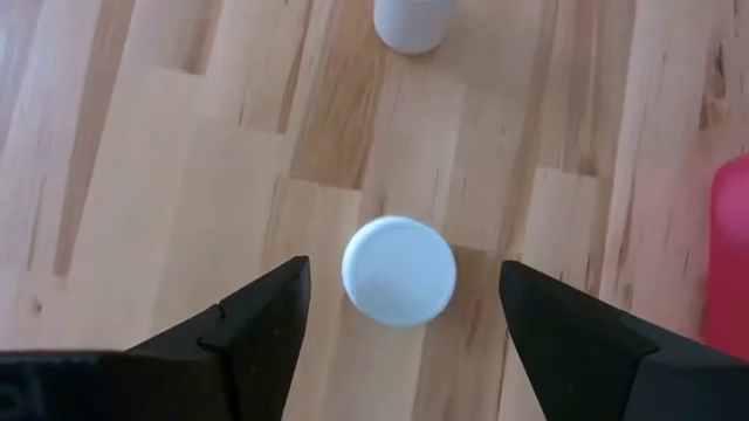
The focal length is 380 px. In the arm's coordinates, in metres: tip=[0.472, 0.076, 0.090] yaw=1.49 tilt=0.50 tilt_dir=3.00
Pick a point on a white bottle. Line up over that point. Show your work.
White bottle: pixel (399, 269)
Where the gripper would land: (407, 279)
Gap right in the picture ≈ -0.003 m
Gap up in the picture ≈ 0.003 m
Picture right, in the arm's axes = (cos(yaw), sin(yaw)) = (cos(1.49), sin(1.49)) = (0.081, 0.997)
Picture up, in the arm's axes = (-sin(yaw), cos(yaw)) = (-0.997, 0.081)
Move = gap right × picture right + gap up × picture up = -0.003 × (0.081, 0.997) + 0.003 × (-0.997, 0.081) = (-0.003, -0.003) m
New position = tip + move = (0.472, 0.076) + (-0.003, -0.003) = (0.469, 0.073) m
Length of the move = √((-0.003)² + (-0.003)²) = 0.004 m
Lined up before the move (within 0.02 m)? 0.004 < 0.02, so yes
